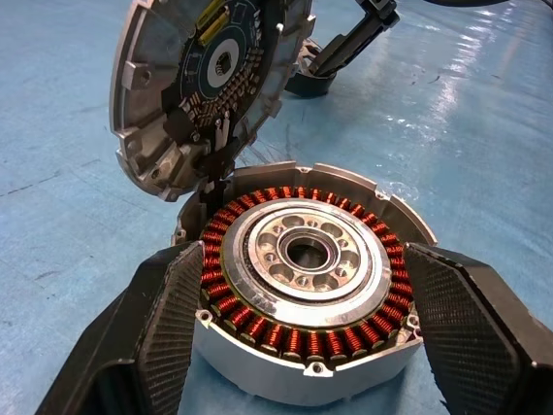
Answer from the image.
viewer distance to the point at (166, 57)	8.8 centimeters.
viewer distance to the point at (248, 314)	11.2 centimeters.
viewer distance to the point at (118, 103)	8.3 centimeters.
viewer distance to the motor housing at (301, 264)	13.4 centimeters.
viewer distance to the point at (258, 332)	10.8 centimeters.
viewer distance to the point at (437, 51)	41.0 centimeters.
